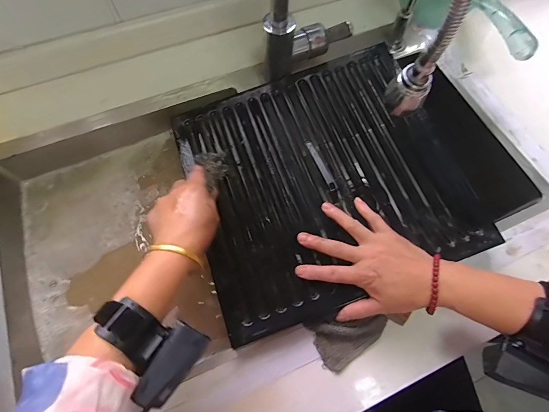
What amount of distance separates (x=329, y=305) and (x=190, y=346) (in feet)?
0.52

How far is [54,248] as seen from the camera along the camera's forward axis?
0.47m

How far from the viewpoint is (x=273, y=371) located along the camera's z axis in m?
0.36

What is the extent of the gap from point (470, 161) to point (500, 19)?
0.21 metres

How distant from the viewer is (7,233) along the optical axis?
445mm

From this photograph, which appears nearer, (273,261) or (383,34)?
(273,261)

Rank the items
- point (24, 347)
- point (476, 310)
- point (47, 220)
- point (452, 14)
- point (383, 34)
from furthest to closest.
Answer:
point (383, 34), point (47, 220), point (24, 347), point (476, 310), point (452, 14)

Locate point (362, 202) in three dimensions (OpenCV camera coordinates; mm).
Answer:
(112, -5, 402)

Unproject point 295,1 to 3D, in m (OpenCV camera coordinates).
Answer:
(0.039, -0.379, 0.591)

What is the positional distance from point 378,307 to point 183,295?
25.9 centimetres

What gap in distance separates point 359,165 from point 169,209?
0.815 ft

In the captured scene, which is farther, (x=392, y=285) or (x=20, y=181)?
(x=20, y=181)

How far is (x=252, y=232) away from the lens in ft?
1.32

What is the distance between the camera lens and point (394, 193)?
41.0 cm

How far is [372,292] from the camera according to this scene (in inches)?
13.62

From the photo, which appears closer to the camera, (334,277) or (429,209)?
(334,277)

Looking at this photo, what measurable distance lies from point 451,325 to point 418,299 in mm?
92

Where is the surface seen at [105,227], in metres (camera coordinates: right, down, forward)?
(-0.251, 0.032, 0.482)

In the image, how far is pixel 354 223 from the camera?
37.7 centimetres

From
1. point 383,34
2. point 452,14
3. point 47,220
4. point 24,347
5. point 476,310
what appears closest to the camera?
point 452,14

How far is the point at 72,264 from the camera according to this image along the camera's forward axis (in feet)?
1.50

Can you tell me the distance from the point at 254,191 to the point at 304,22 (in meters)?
0.39

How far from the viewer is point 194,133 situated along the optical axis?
1.529 feet
